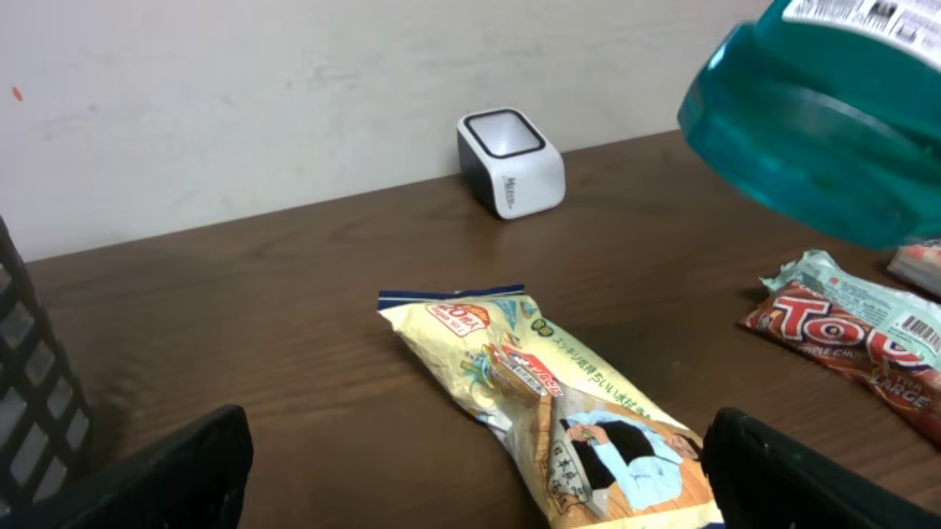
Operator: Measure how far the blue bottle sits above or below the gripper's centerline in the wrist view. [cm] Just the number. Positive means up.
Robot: 5.4
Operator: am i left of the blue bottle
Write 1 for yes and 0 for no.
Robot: 1
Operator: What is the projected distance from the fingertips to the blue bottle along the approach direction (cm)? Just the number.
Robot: 5.8
